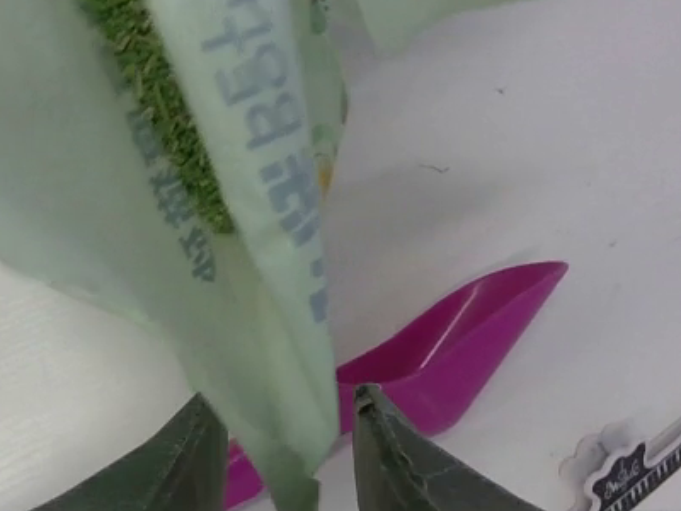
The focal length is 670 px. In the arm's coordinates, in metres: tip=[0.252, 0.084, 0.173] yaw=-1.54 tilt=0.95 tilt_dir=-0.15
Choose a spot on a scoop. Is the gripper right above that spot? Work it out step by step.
Scoop: pixel (431, 365)
Spot straight below the gripper: (204, 372)
Offset right in the picture ≈ 0.086 m
Offset up in the picture ≈ 0.004 m
Picture right, in the arm's axes = (cos(yaw), sin(yaw)) = (cos(-1.54), sin(-1.54)) = (0.031, -1.000)
Picture up, in the arm's axes = (-sin(yaw), cos(yaw)) = (1.000, 0.031)
Move = offset right · picture right + offset up · picture up = 0.086 · (0.031, -1.000) + 0.004 · (1.000, 0.031) = (0.007, -0.086) m
Target = tip + move = (0.252, 0.084) + (0.007, -0.086) = (0.259, -0.002) m
Length of the move = √(0.007² + (-0.086)²) = 0.086 m
Lined up (within 0.02 m)? 0.086 ≥ 0.02, so no
